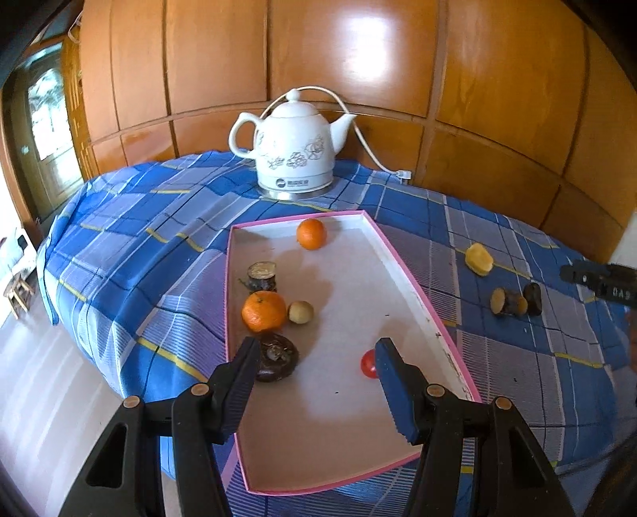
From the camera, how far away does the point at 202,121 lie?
0.560m

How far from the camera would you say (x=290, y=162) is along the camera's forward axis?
37.1 cm

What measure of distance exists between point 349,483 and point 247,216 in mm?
369

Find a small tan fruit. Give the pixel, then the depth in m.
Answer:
(301, 312), 0.221 m

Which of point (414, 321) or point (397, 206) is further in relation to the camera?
point (397, 206)

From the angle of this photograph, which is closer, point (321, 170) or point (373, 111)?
point (321, 170)

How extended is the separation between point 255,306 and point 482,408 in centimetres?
18.3

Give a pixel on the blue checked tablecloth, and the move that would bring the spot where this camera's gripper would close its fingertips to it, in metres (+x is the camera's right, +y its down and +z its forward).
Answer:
(139,239), offset (-0.285, -0.097, 0.186)

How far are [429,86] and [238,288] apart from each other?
52.9 centimetres

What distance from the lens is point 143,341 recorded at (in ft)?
0.685

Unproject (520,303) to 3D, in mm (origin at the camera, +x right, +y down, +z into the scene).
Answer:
(273, 35, 243)

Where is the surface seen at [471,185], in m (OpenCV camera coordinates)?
(0.366, -0.218, 0.465)

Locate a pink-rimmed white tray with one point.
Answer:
(414, 278)

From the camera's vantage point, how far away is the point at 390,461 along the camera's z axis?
14.2cm

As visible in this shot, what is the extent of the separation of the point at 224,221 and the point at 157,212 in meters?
0.186

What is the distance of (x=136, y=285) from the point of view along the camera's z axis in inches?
9.31

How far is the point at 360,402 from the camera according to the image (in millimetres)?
180

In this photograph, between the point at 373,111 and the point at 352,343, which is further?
the point at 373,111

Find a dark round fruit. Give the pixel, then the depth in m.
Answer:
(278, 362), 0.182 m

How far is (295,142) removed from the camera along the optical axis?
353 mm

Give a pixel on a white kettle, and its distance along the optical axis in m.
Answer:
(293, 155), 0.364 m

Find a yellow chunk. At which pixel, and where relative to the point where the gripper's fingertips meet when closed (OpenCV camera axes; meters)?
(479, 259), offset (0.234, -0.060, 0.165)

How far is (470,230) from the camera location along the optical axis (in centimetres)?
38.6
